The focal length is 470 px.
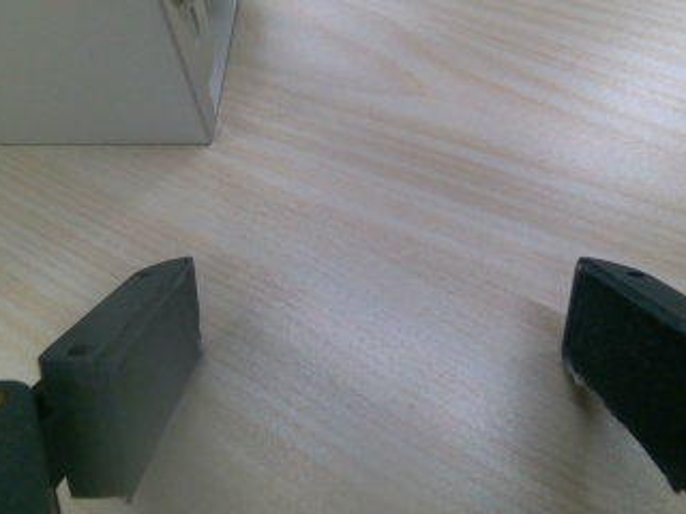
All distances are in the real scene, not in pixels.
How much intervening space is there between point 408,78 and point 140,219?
0.09 metres

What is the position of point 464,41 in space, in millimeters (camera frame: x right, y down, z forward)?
(41, -73, 157)

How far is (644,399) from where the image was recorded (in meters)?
0.07

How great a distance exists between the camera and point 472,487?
94 mm

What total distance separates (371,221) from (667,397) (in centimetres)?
7.5

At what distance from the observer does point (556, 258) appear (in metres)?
0.12

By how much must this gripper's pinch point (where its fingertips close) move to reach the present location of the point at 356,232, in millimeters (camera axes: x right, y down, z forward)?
(-4, -13, 10)

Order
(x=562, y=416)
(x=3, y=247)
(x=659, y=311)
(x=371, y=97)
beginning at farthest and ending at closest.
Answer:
(x=371, y=97) > (x=3, y=247) > (x=562, y=416) > (x=659, y=311)

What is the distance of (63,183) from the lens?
0.13 meters

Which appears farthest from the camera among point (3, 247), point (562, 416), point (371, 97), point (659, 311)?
point (371, 97)

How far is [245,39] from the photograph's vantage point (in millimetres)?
158

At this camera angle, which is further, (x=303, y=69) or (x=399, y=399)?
(x=303, y=69)

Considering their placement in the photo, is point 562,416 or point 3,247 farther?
point 3,247

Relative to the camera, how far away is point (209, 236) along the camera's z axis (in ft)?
0.40

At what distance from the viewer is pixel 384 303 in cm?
11.3

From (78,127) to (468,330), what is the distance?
0.12m

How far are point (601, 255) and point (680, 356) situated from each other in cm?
5.8

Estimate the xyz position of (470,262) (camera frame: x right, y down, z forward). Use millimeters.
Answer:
(32, 1, 118)

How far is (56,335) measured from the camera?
109 millimetres

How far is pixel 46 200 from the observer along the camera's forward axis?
0.13 metres

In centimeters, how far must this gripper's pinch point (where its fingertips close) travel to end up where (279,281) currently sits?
2.4

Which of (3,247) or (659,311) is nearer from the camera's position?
(659,311)

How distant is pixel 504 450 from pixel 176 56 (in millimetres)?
115

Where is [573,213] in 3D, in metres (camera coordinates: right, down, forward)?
(0.062, -0.012, 0.124)

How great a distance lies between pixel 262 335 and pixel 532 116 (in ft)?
0.34

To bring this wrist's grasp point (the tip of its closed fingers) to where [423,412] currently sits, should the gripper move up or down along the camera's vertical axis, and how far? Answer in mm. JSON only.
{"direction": "down", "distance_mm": 27}

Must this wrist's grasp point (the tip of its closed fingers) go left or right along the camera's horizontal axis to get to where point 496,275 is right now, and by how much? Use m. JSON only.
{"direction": "right", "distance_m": 0.030}
